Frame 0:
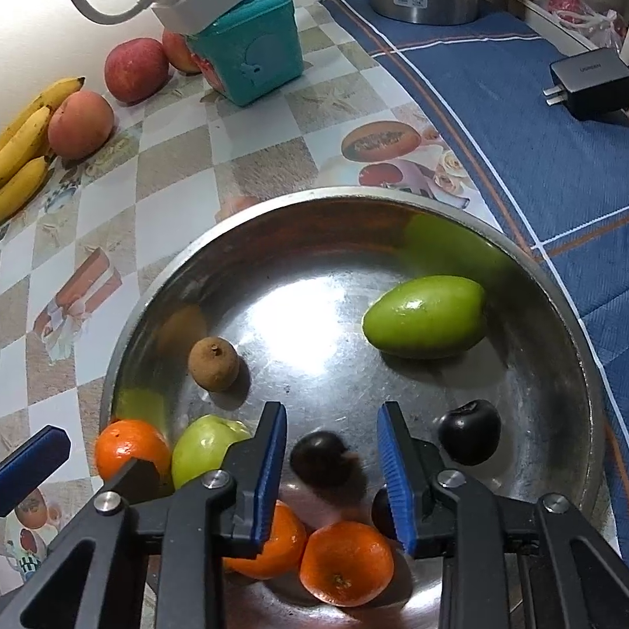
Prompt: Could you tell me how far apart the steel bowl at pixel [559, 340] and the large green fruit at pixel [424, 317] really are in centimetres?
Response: 6.4 cm.

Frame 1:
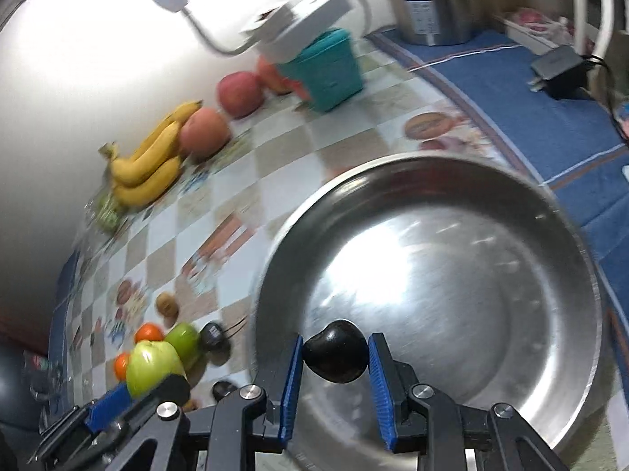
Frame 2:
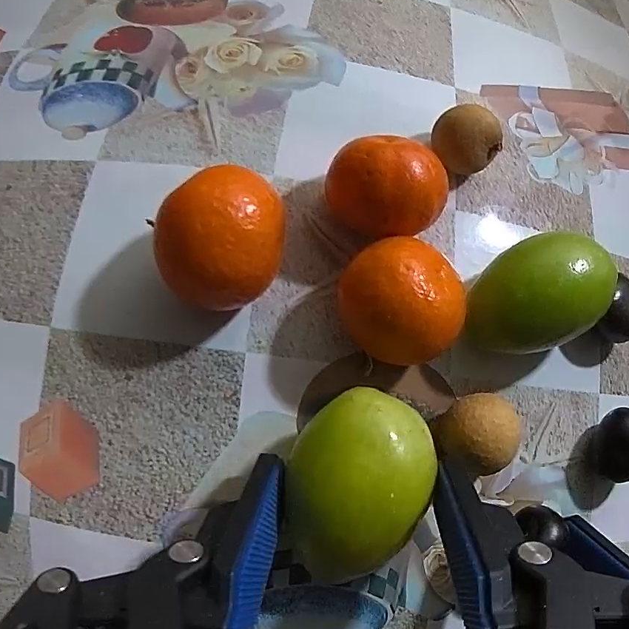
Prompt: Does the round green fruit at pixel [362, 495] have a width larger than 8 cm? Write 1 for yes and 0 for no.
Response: 0

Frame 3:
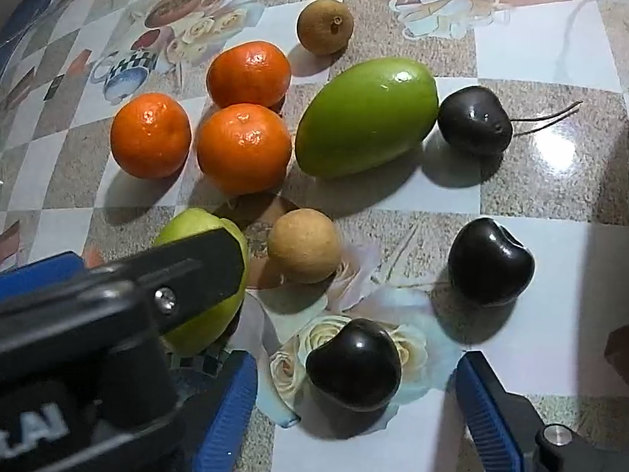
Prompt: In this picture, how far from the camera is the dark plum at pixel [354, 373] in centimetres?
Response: 11.4 cm.

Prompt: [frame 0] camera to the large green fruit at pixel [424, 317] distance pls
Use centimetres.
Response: 14.3 cm.

